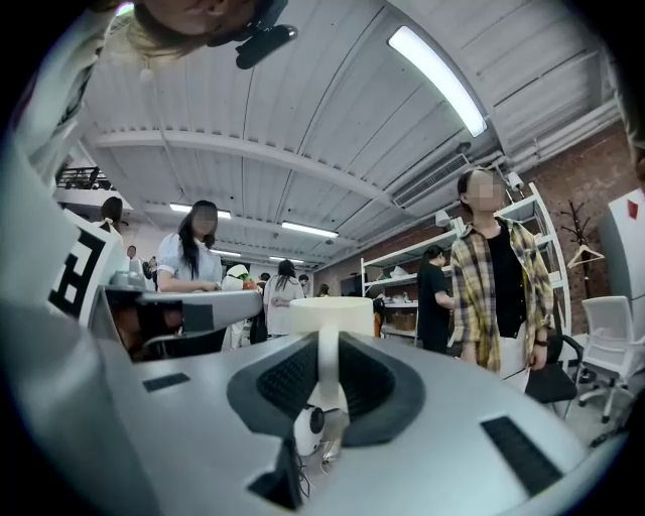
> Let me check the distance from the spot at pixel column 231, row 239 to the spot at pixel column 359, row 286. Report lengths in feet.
The distance of the spot at pixel column 231, row 239 from the spot at pixel column 359, row 286 is about 14.9 ft.
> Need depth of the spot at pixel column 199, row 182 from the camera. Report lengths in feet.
The spot at pixel column 199, row 182 has a depth from the camera of 7.4 ft.
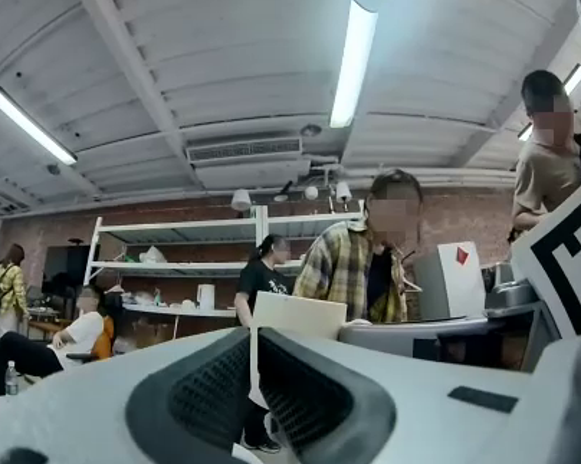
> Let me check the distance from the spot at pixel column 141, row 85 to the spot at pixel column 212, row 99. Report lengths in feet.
The distance of the spot at pixel column 141, row 85 from the spot at pixel column 212, row 99 is about 2.3 ft.
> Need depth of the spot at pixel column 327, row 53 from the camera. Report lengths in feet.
The spot at pixel column 327, row 53 has a depth from the camera of 5.1 ft.
